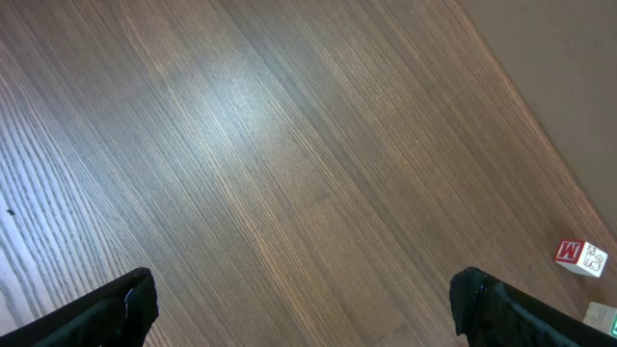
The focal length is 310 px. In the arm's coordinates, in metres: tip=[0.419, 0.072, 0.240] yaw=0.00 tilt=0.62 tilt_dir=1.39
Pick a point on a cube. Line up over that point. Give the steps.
Cube: at (579, 255)
Where the gripper would land: (278, 239)
Offset right in the picture ≈ 0.337 m
Offset up in the picture ≈ -0.018 m
Picture right, in the arm's axes = (cos(yaw), sin(yaw)) = (cos(0.00), sin(0.00)) = (1.000, 0.000)
Picture up, in the arm's axes = (-sin(yaw), cos(yaw)) = (0.000, 1.000)
Move = offset right × picture right + offset up × picture up = 0.337 × (1.000, 0.000) + (-0.018) × (0.000, 1.000) = (0.337, -0.018) m
Goal = tip + move = (0.419, 0.072) + (0.337, -0.018) = (0.756, 0.054) m
Length of the move = √(0.337² + (-0.018)²) = 0.337 m
Lined up already (within 0.02 m)? 0.337 ≥ 0.02, so no
